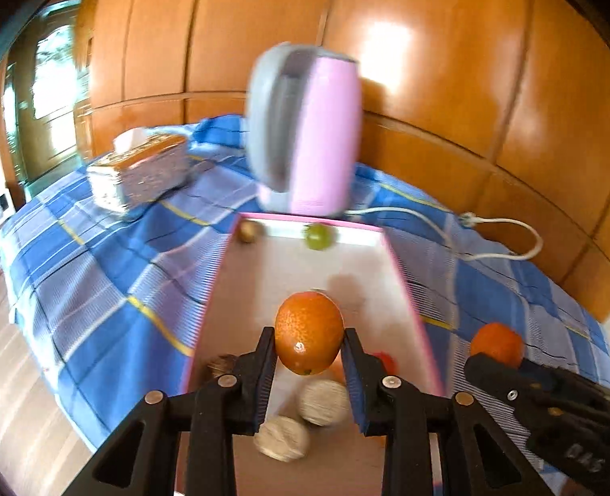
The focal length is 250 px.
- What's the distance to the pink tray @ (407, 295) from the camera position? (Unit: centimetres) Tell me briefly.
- Roughly 22.8 centimetres.
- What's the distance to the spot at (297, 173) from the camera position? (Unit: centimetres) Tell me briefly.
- Roughly 30.1 centimetres.
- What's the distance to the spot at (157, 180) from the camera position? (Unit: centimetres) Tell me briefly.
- Roughly 34.1 centimetres.
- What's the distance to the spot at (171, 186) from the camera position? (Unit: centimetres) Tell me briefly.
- Roughly 37.9 centimetres.
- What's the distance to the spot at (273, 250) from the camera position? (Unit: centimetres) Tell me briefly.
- Roughly 29.2 centimetres.
